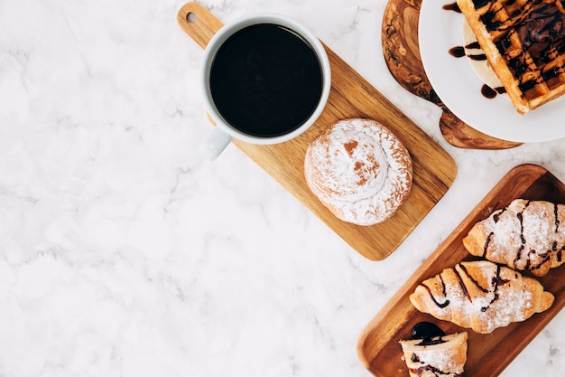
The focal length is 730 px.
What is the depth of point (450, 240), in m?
0.591
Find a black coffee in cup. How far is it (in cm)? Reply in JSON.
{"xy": [265, 80], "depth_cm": 53.2}
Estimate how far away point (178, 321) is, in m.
0.634
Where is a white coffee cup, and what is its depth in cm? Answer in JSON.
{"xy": [220, 117], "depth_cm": 52.5}
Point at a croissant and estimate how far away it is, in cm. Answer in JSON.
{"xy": [480, 296], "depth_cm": 57.5}
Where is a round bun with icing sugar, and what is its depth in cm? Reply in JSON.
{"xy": [358, 171], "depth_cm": 54.8}
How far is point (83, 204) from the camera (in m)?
0.633
